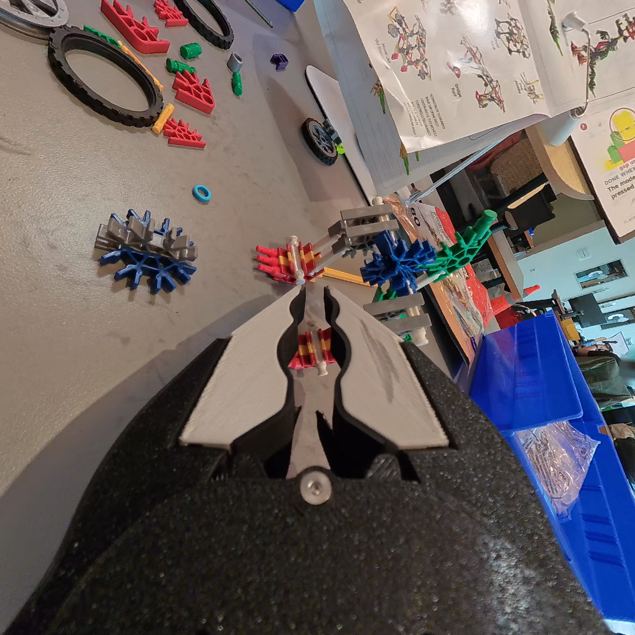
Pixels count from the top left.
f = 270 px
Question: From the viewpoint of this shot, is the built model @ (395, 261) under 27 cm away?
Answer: Yes

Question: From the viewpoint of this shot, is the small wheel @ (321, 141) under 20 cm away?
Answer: No

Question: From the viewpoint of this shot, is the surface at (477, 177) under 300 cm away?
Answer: Yes

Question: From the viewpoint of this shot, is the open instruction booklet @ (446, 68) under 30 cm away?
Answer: Yes

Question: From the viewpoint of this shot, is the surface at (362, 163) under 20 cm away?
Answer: No

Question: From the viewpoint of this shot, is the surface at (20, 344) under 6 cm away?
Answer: No

